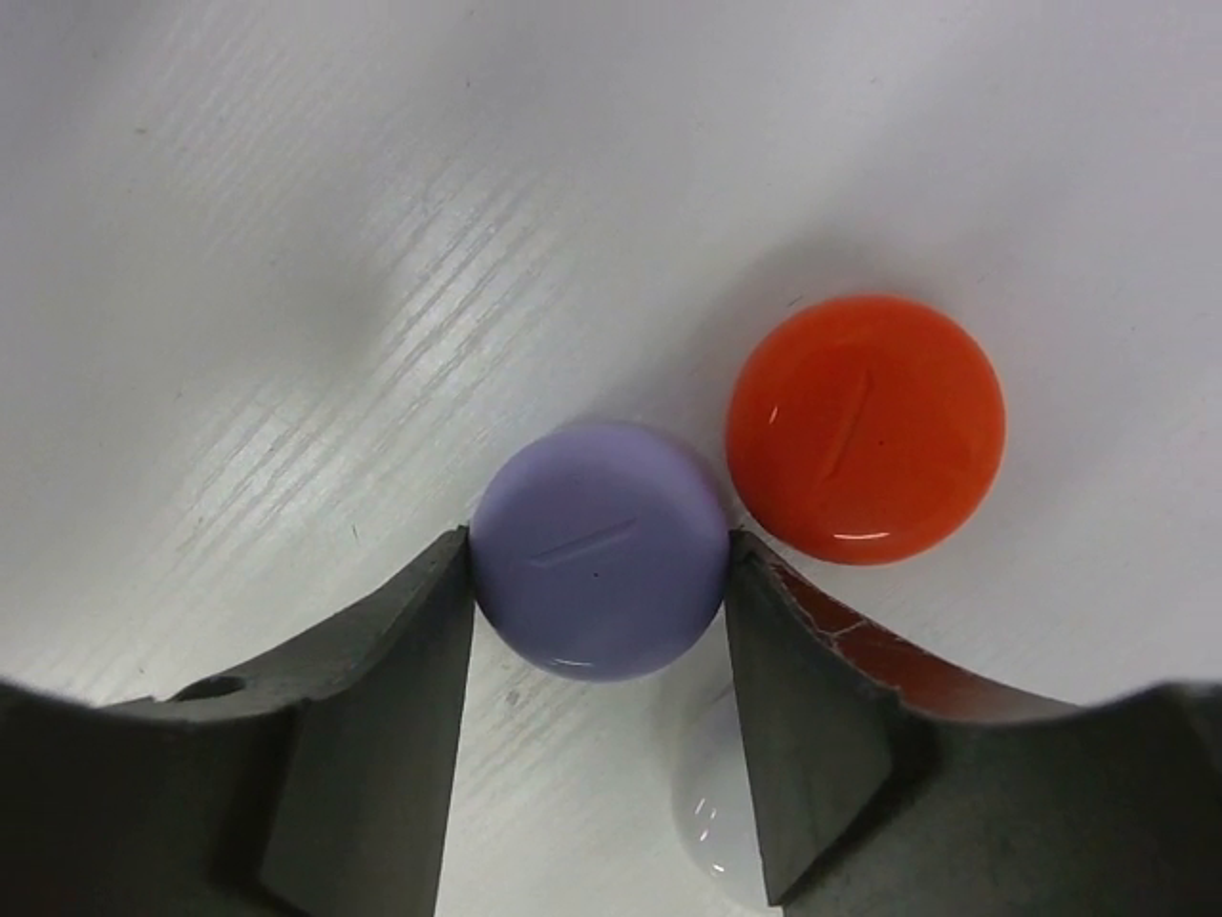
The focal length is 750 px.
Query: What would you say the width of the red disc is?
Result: 1.9 in.
